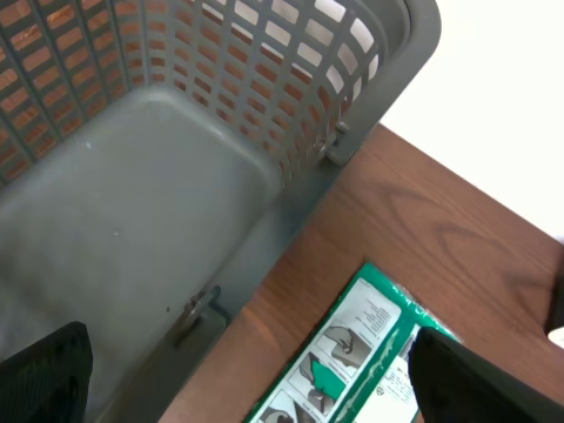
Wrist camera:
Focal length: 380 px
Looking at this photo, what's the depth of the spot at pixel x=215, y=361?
Its depth is about 39.0 cm.
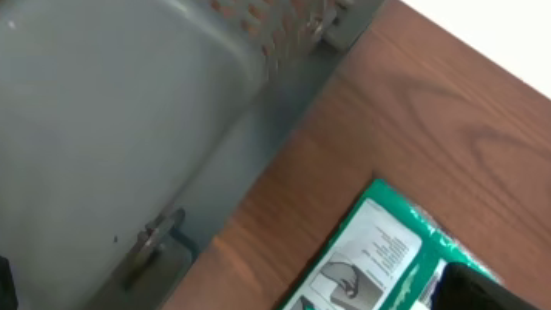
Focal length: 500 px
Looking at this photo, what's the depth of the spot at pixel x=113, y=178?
Its depth is about 41.6 cm.
